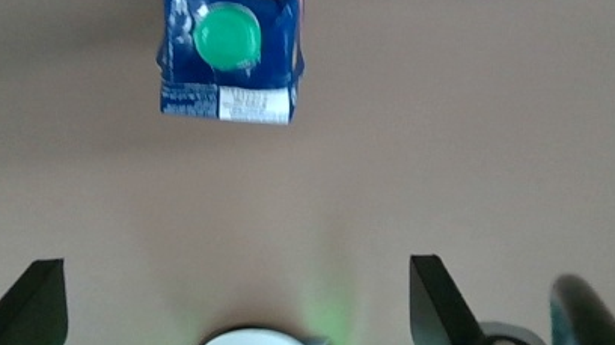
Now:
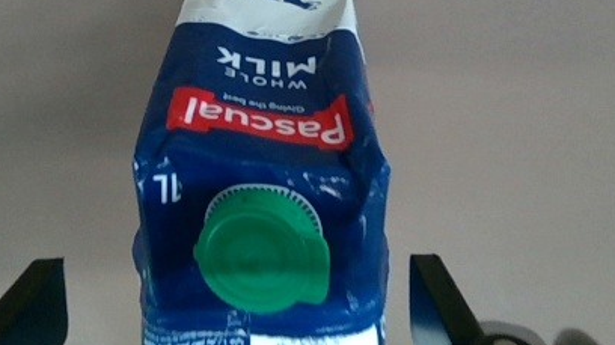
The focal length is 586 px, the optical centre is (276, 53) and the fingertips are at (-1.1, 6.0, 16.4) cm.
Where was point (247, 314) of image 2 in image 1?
[219, 73]
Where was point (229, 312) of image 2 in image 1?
[209, 77]
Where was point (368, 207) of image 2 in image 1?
[283, 18]
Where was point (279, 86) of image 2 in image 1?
out of view
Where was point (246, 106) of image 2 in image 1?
out of view
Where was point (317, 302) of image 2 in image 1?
[254, 65]
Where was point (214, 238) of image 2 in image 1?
[204, 29]
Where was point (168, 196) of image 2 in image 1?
[180, 8]
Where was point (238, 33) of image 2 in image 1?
out of view
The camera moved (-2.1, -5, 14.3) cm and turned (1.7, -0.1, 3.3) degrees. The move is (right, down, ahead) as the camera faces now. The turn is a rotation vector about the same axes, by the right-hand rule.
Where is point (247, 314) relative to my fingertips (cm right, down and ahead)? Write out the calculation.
In image 1: (219, 73)
Lens distortion: small
Without the rotation = (219, 73) rotated by (-1.7, 0.1, -3.3) degrees = (222, 94)
Parallax in y = 94 - 314 = -220 px
Pixels from centre = 94 - 53 = 41 px
Depth = (focal length * move down - pixels from centre * move ahead) / parallax = (586 * (-5) - 41 * 14.3) / (-220) = (-2930 - 586.3) / (-220) = -3516.3 / (-220) = 16.0 cm
Right of the camera = (x - centre x) * depth / focal length = (247 - 276) * 16.0 / 586 = -0.8 cm
Down from the camera = (y - centre y) * depth / focal length = (314 - 53) * 16.0 / 586 = 7.1 cm
Offset = (right, down, depth) - fingertips = (-0.8, 7.1, 16.0) - (-1.1, 6.0, 16.4) = (0.3, 1.1, -0.4) cm
Between the fingers? maybe
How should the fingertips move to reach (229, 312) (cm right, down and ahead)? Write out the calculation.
In image 1: (209, 77)
Lens distortion: small
Without the rotation = (209, 77) rotated by (-1.7, 0.1, -3.3) degrees = (212, 98)
Parallax in y = 98 - 312 = -214 px
Pixels from centre = 98 - 53 = 45 px
Depth = (focal length * move down - pixels from centre * move ahead) / parallax = (586 * (-5) - 45 * 14.3) / (-214) = (-2930 - 643.5) / (-214) = -3573.5 / (-214) = 16.7 cm
Right of the camera = (x - centre x) * depth / focal length = (229 - 276) * 16.7 / 586 = -1.3 cm
Down from the camera = (y - centre y) * depth / focal length = (312 - 53) * 16.7 / 586 = 7.4 cm
Offset = (right, down, depth) - fingertips = (-1.3, 7.4, 16.7) - (-1.1, 6.0, 16.4) = (-0.2, 1.4, 0.3) cm
Between the fingers? maybe
